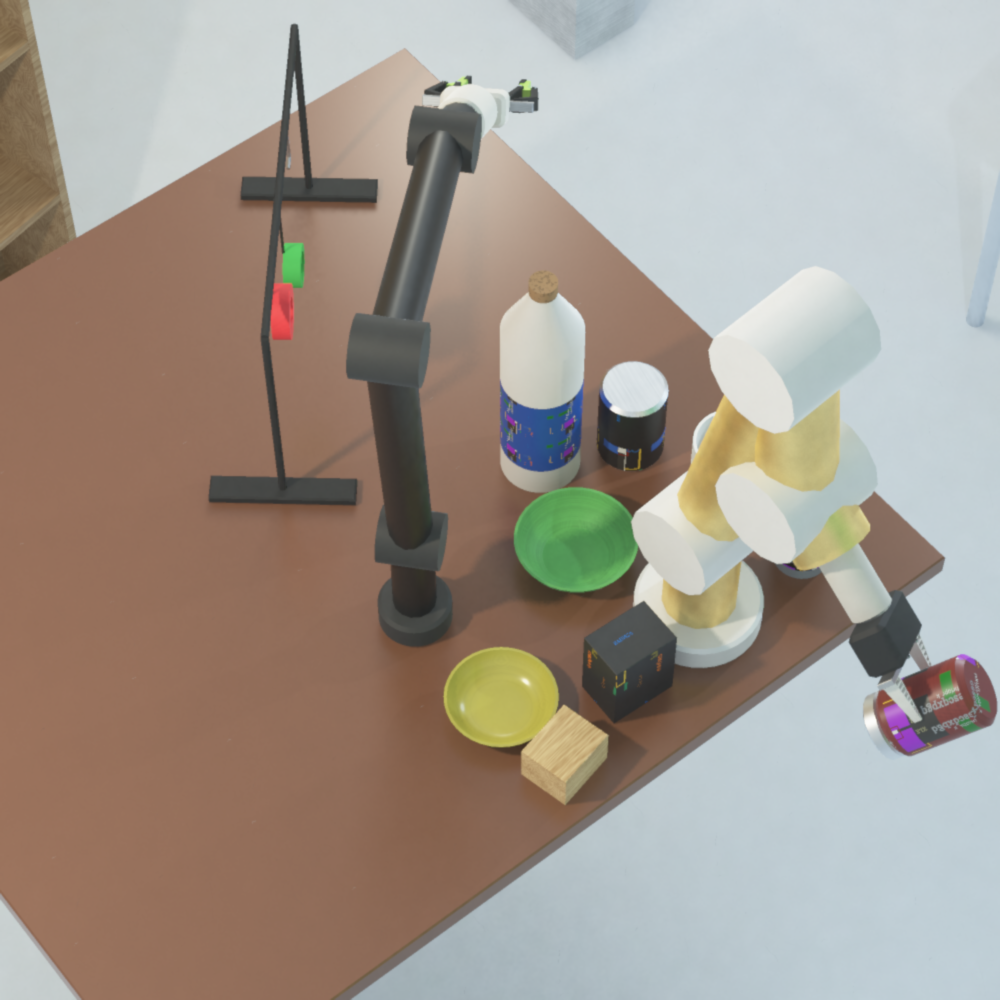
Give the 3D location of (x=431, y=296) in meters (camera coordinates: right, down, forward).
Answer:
(-0.079, -0.233, 3.125)

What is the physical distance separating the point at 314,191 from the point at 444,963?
1056mm

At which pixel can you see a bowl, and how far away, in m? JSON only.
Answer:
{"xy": [500, 696], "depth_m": 2.823}

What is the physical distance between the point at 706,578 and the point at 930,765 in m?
1.165

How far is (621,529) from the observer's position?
9.580 ft

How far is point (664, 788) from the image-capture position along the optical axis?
146.88 inches

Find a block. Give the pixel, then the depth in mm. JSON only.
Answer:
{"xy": [564, 754], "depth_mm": 2734}

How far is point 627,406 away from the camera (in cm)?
290.0

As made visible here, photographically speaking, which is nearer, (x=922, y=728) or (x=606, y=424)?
(x=922, y=728)

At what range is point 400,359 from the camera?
238.9 centimetres

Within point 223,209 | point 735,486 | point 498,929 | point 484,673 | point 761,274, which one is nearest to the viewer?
point 735,486

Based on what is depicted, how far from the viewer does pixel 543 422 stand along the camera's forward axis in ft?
9.394

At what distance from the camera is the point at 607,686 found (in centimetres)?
276.7

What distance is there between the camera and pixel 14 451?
118.27 inches

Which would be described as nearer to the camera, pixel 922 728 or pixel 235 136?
pixel 922 728

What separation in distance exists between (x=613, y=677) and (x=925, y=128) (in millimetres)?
1926

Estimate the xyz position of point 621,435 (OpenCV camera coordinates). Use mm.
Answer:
(131, -69, 2929)

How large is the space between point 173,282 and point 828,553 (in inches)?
37.67

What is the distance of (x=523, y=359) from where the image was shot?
9.125 ft
